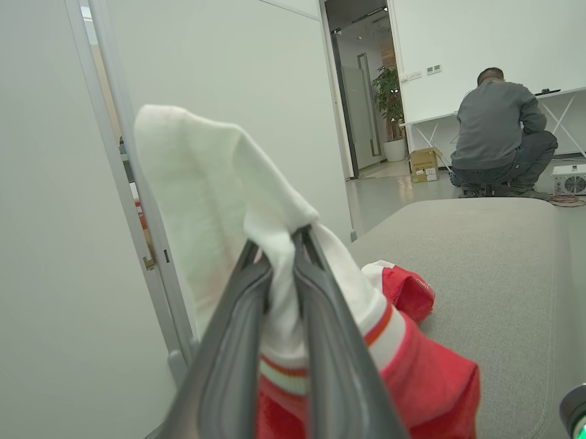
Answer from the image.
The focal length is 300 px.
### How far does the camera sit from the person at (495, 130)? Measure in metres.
about 1.775 metres

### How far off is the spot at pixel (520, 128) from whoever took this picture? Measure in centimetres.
about 177.7 centimetres

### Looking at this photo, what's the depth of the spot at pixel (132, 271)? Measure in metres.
about 0.697 metres

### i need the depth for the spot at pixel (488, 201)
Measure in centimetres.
about 108.8 centimetres

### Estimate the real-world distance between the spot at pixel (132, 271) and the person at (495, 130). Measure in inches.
about 79.2 inches

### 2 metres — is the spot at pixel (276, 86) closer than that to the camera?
yes

